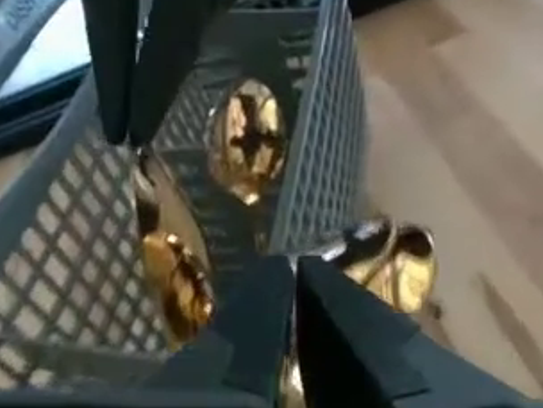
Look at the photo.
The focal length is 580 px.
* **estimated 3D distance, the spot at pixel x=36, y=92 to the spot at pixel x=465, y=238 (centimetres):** 40
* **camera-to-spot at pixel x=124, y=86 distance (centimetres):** 14
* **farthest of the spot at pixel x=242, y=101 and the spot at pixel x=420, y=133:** spot at pixel x=420, y=133
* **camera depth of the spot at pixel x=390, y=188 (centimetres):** 38
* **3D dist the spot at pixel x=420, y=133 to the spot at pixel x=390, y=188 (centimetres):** 5
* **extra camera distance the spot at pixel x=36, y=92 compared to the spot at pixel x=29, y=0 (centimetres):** 32
